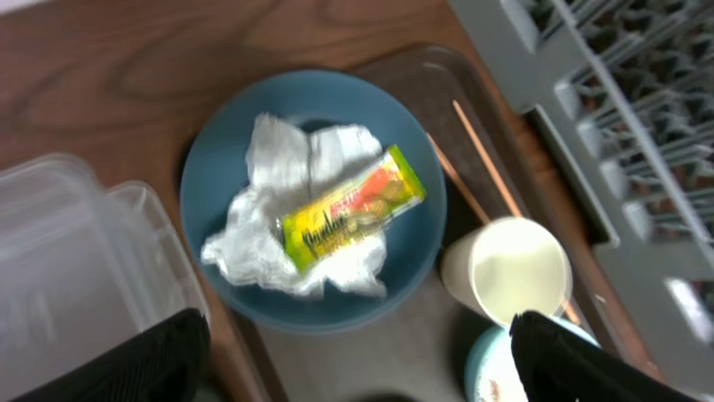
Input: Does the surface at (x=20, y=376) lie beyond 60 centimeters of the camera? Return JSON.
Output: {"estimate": false}
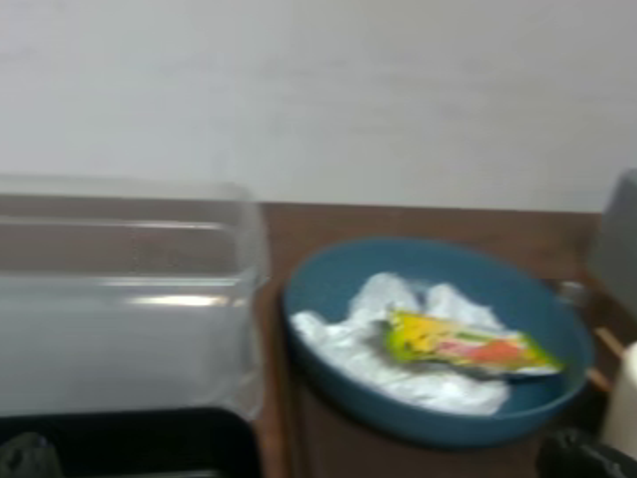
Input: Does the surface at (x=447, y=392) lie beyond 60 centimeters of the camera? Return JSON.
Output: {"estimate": false}
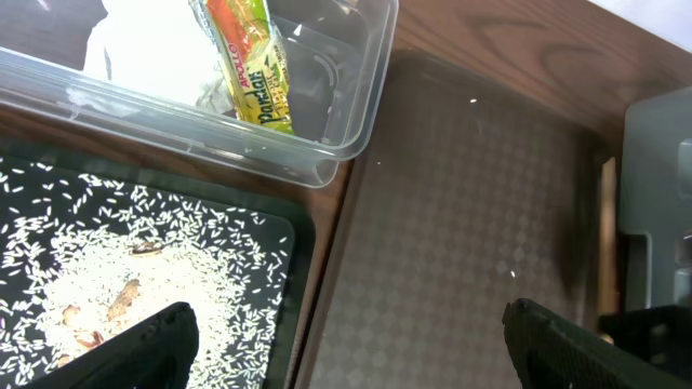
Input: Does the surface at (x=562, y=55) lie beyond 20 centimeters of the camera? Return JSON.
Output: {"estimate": true}
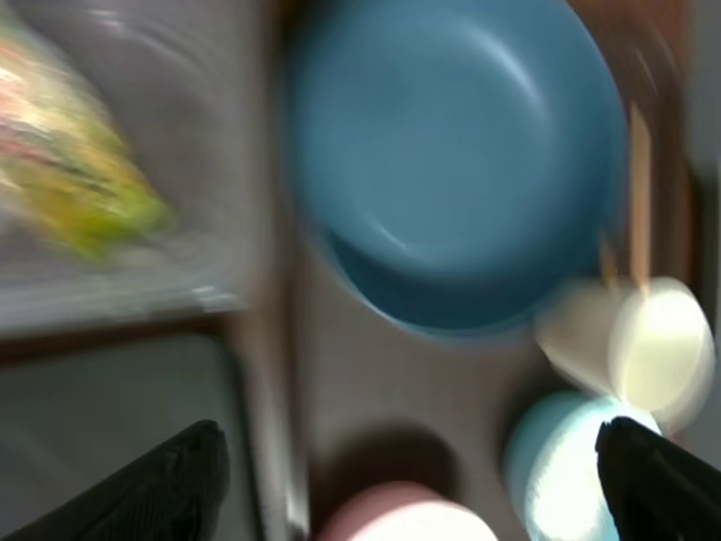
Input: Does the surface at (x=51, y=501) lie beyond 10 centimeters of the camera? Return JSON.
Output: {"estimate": true}
